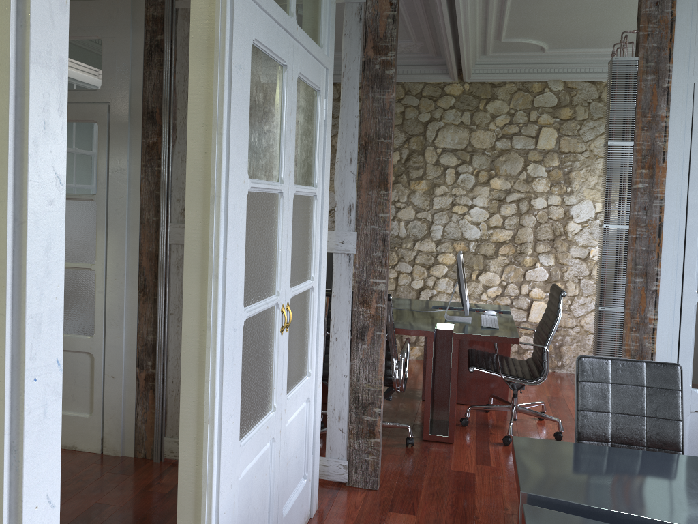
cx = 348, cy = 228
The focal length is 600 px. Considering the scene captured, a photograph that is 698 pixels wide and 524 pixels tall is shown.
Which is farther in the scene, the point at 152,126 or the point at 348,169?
the point at 152,126

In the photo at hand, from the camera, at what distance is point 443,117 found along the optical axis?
19.6ft

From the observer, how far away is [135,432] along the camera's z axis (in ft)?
11.7

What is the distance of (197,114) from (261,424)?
3.77 feet

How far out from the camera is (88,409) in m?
3.63

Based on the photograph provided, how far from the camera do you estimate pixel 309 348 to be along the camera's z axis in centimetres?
284

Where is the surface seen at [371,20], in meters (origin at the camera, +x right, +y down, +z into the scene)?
(0.12, -1.10, 3.19)

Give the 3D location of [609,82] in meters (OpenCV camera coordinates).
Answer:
(1.26, -0.70, 2.91)

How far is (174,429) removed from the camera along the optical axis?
3520mm

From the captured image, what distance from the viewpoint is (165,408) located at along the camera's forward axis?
355cm

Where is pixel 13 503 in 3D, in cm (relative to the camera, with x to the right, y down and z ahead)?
(-56, 46, 101)

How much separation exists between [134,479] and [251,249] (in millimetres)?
1979

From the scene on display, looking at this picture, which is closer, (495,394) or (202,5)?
(202,5)

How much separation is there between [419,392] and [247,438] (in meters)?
3.15

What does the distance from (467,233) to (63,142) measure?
518cm

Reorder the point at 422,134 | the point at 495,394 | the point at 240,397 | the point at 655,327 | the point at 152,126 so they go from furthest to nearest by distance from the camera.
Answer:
the point at 422,134 > the point at 495,394 > the point at 152,126 > the point at 655,327 > the point at 240,397

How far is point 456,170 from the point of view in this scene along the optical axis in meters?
5.96

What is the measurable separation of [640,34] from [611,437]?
184 centimetres

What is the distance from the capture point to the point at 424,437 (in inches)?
157

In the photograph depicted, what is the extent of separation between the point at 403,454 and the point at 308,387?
4.19 feet

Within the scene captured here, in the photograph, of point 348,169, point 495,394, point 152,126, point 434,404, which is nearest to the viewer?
point 348,169

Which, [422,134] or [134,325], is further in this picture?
[422,134]

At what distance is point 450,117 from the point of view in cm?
595
